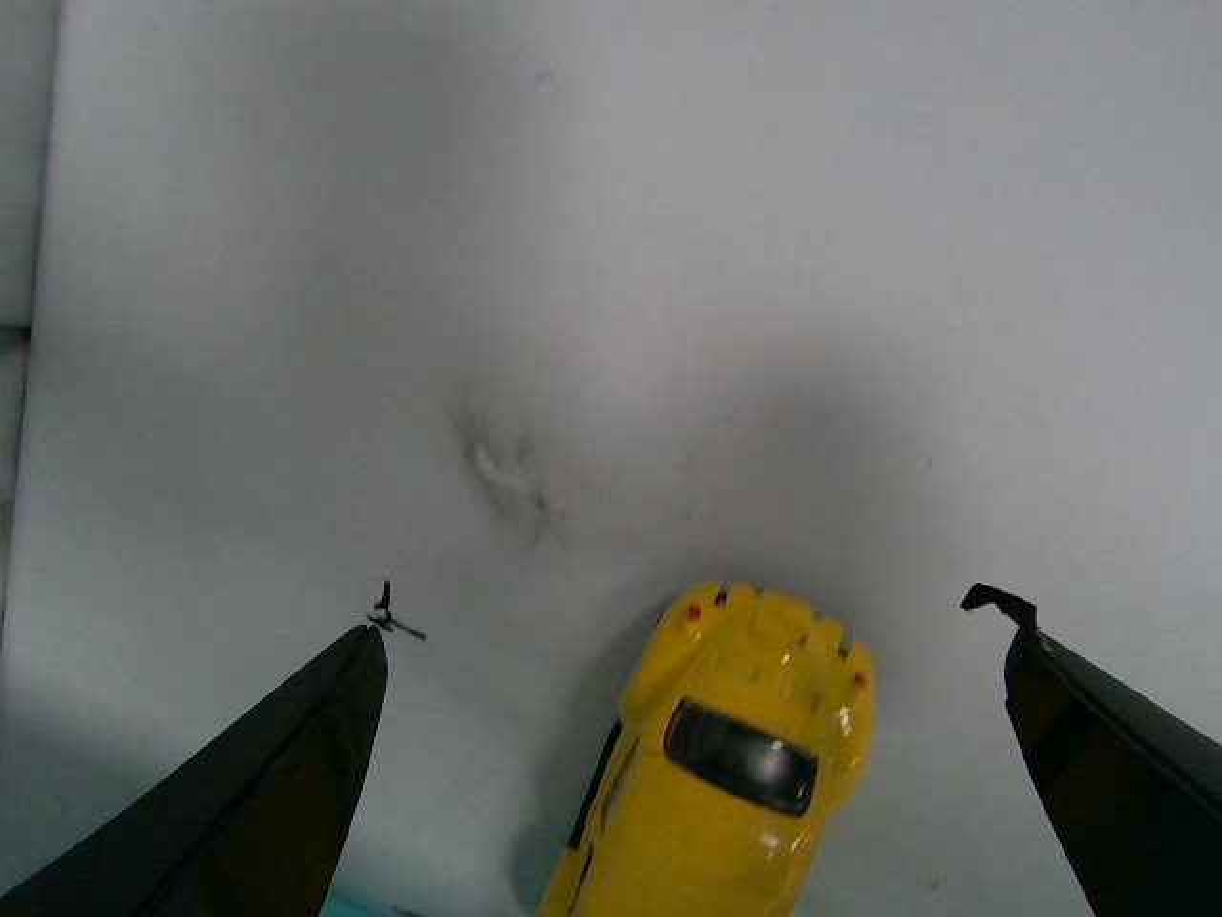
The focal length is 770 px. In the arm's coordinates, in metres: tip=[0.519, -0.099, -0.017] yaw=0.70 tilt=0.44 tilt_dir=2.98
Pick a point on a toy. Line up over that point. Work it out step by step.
Toy: pixel (736, 767)
Spot straight below the gripper: (731, 527)
Gap right in the image ≈ 0.008 m
Gap up in the image ≈ -0.031 m
Image right, in the arm's axes = (cos(yaw), sin(yaw)) = (cos(0.70), sin(0.70)) = (0.765, 0.644)
Image up, in the arm's axes = (-sin(yaw), cos(yaw)) = (-0.644, 0.765)
Move = gap right × image right + gap up × image up = 0.008 × (0.765, 0.644) + (-0.031) × (-0.644, 0.765) = (0.026, -0.019) m
New position = tip + move = (0.519, -0.099) + (0.026, -0.019) = (0.545, -0.118) m
Distance to move = √(0.026² + (-0.019)²) = 0.032 m
Lined up before moving (within 0.02 m)? 0.032 ≥ 0.02, so no
